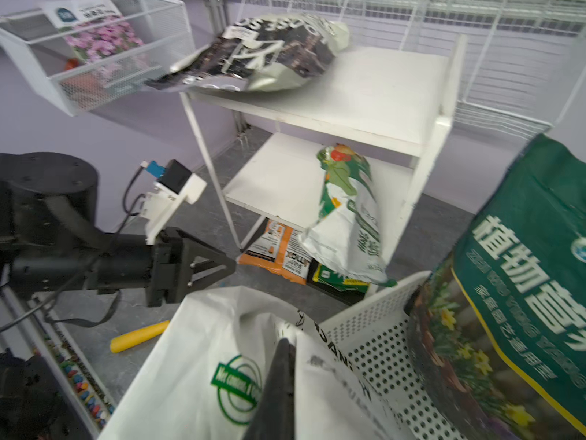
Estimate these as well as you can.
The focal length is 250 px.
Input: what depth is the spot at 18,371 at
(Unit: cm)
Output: 33 centimeters.
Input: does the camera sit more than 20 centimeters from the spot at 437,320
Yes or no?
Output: Yes.
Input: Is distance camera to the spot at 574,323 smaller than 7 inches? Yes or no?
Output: No.
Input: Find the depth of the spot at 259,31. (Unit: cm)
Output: 30 centimeters.
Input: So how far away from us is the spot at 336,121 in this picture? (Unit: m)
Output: 0.24 meters.
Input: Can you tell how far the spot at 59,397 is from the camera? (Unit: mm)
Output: 395 millimeters.
